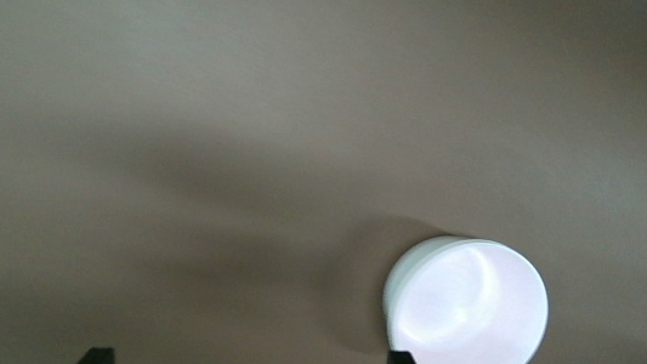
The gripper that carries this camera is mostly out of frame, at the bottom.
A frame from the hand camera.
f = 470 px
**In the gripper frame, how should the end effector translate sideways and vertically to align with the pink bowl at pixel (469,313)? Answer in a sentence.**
Shift 163 mm right and 64 mm down.

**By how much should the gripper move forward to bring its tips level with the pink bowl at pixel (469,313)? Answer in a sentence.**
It's 214 mm.

